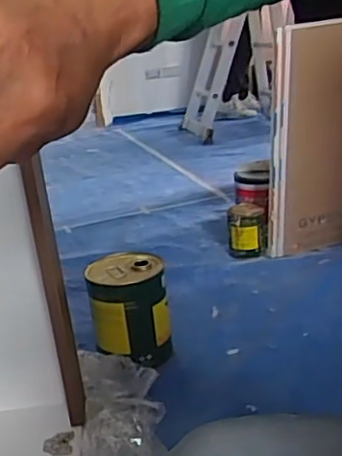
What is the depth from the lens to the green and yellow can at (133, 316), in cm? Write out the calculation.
Edge pixels: (139, 251), (140, 363)
Actual span across the line of sight ≈ 23.2 cm
Span in pixels = sqrt((140 - 139)^2 + (363 - 251)^2) = 112 px
Focal length ≈ 610 px
Distance = focal length * actual span / span in pixels = 610 * 23.2 / 112 = 126.4 cm
